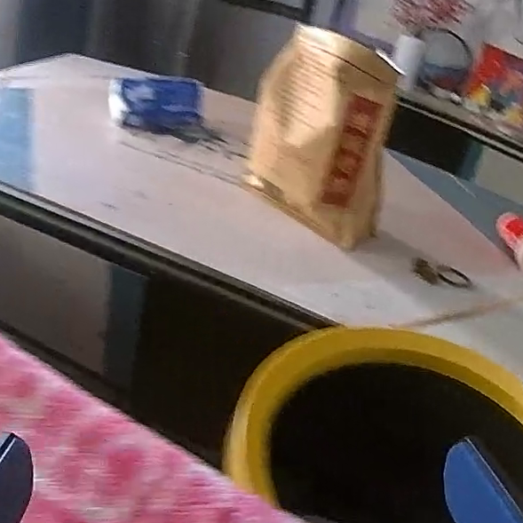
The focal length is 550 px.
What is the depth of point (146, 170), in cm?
76.6
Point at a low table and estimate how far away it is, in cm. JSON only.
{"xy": [83, 156], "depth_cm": 77.1}
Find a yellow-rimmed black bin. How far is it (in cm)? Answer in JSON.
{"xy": [422, 349], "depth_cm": 41.0}
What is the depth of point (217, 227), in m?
0.669
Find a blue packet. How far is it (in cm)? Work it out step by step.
Pixel: (154, 98)
Opposite edges: (109, 106), (202, 106)
Apparent size = 202 - 109 = 93 px
Real size ≈ 16.3 cm
Depth = focal length * real size / apparent size = 550 * 16.3 / 93 = 96.4 cm
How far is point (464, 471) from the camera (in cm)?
10.2
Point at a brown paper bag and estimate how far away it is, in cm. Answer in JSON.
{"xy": [323, 148], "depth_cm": 64.2}
